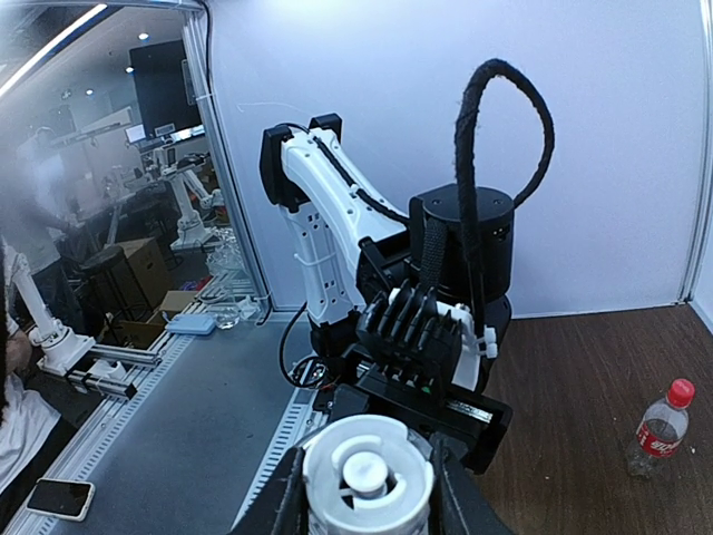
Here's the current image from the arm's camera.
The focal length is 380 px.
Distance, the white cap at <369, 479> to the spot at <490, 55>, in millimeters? About 662 millimeters, straight-line.
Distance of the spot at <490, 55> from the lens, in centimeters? 55.0 centimeters from the camera.
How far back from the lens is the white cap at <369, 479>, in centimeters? Looks like 7.2 centimeters.
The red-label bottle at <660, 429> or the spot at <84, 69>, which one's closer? Closer: the red-label bottle at <660, 429>
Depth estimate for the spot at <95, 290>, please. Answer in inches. Its depth is about 88.5 inches.
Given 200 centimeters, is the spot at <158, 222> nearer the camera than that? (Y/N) N.
